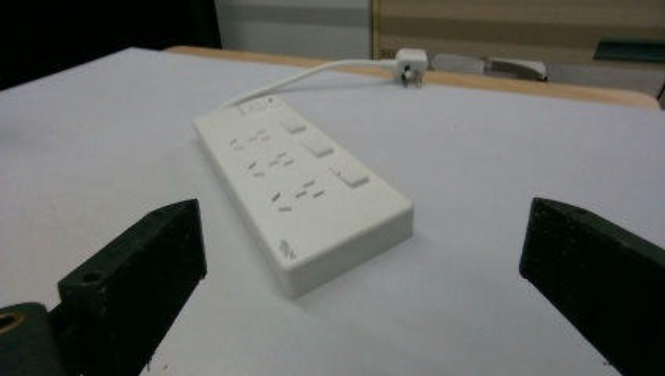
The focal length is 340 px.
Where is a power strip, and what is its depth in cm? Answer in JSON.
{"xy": [327, 215], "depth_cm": 19.8}
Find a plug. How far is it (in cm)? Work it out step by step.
Pixel: (410, 58)
Endpoints: (396, 68), (425, 68)
Span in pixels = 425 - 396 = 29 px
Actual span: about 3.5 cm
Depth = focal length * actual span / span in pixels = 340 * 3.5 / 29 = 41.0 cm
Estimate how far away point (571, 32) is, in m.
1.172
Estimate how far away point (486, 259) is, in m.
0.194
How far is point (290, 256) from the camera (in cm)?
17.7
